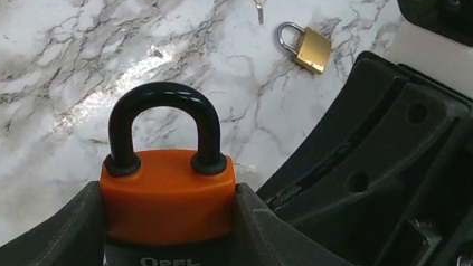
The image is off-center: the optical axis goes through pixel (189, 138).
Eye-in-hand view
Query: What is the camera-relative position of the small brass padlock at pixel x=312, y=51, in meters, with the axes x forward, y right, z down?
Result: (0.418, 0.117, -0.083)
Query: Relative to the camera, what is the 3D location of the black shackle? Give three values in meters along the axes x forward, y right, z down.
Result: (0.132, -0.020, 0.007)
